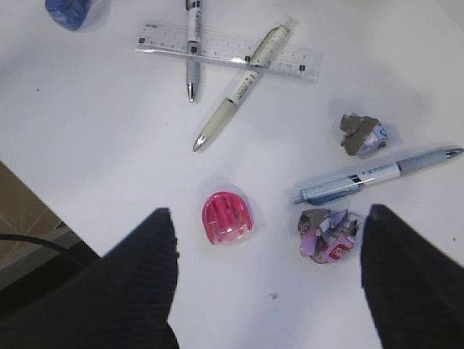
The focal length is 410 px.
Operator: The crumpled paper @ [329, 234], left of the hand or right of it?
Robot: Right!
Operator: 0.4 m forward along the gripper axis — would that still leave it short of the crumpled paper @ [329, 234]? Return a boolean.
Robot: false
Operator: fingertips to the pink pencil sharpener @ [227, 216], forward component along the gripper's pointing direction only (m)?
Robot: I'd say 0.178 m.
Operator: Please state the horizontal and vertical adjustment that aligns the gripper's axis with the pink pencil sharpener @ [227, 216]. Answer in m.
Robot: The gripper should go 0.028 m to the left and 0.129 m down.
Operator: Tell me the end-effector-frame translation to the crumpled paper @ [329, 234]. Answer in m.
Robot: The fingertips will meet the crumpled paper @ [329, 234] after a gripper-frame move of 0.052 m to the right, 0.133 m down and 0.159 m forward.
